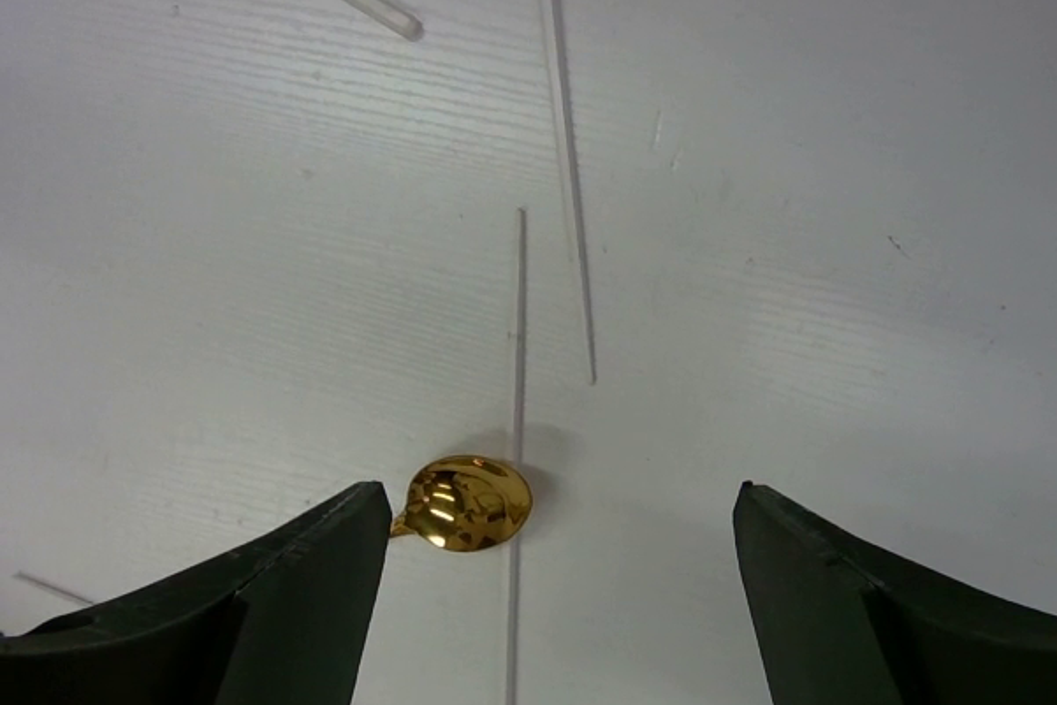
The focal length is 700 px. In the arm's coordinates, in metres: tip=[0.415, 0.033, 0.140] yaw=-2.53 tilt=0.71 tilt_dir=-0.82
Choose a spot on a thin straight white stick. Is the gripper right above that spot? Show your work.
Thin straight white stick: pixel (549, 13)
Going straight down, the gripper lands at: (603, 401)
Offset right in the picture: about -0.020 m
Offset up in the picture: about 0.148 m
Picture right, in the arm's axes = (cos(yaw), sin(yaw)) = (cos(-2.53), sin(-2.53)) = (-0.819, -0.574)
Picture up, in the arm's axes = (-sin(yaw), cos(yaw)) = (0.574, -0.819)
Move = offset right * picture right + offset up * picture up = -0.020 * (-0.819, -0.574) + 0.148 * (0.574, -0.819) = (0.101, -0.110) m
Goal = tip + move = (0.415, 0.033) + (0.101, -0.110) = (0.516, -0.077) m
Length of the move = sqrt(0.101^2 + (-0.110)^2) = 0.149 m
Lined up (within 0.02 m)? 0.149 >= 0.02, so no
